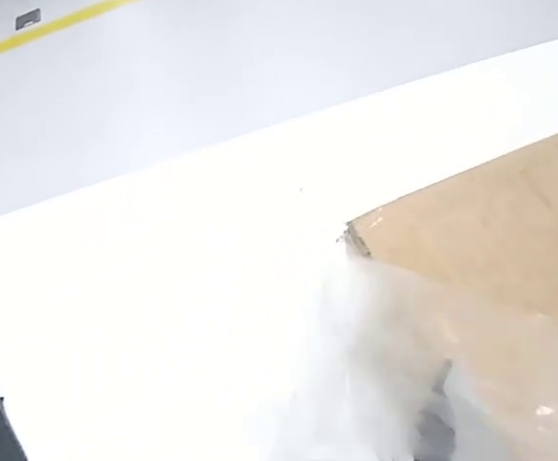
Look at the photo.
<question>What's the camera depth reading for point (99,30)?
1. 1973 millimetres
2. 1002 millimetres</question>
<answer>1</answer>
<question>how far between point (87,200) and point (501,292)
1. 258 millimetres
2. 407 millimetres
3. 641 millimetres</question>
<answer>2</answer>
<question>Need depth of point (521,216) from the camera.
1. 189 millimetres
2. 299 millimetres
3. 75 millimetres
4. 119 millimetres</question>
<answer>1</answer>
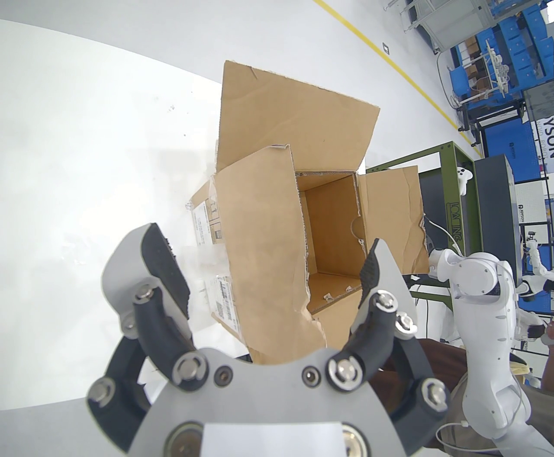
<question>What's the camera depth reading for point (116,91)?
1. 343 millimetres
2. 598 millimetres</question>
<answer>1</answer>
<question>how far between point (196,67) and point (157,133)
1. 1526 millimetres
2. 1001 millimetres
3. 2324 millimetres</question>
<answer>2</answer>
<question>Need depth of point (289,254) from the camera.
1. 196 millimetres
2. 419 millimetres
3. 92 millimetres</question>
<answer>1</answer>
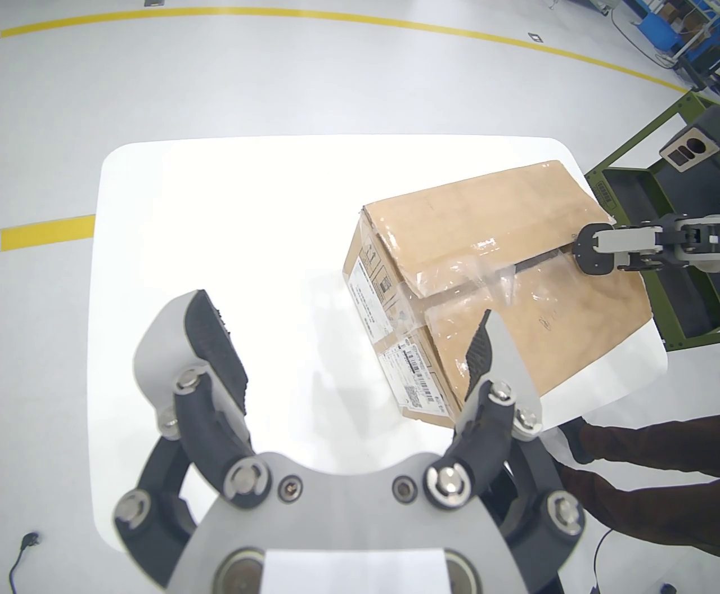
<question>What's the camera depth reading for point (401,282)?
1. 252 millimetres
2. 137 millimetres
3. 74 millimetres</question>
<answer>1</answer>
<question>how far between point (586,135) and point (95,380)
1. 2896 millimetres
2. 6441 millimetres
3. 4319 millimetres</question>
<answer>1</answer>
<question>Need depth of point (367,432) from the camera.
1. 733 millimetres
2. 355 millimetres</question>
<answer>2</answer>
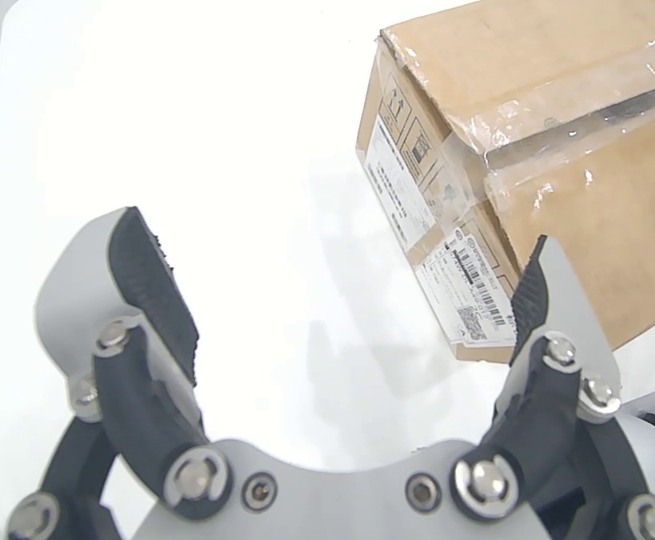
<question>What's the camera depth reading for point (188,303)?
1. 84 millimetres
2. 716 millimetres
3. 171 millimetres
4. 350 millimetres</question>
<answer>4</answer>
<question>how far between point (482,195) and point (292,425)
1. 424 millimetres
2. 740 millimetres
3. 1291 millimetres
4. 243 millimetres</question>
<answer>4</answer>
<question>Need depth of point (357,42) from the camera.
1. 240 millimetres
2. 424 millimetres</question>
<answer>2</answer>
